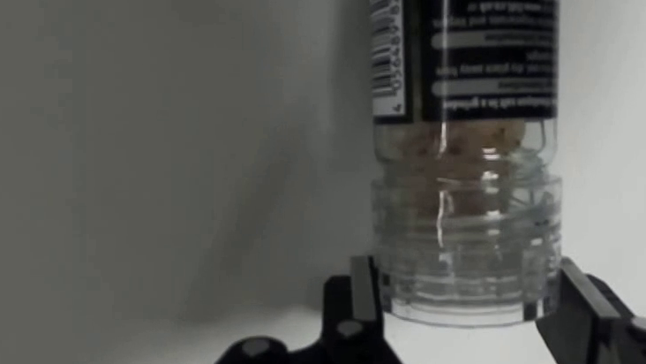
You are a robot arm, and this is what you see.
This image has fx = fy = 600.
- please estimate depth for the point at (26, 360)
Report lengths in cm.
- 13.4 centimetres
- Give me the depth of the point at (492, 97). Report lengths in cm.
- 12.2 centimetres
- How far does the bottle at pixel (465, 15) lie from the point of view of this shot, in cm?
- 12.0 centimetres
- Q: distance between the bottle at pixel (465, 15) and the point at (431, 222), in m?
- 0.043 metres
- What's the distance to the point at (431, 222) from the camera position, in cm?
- 13.0 centimetres
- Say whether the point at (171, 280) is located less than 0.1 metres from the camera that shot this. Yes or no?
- No
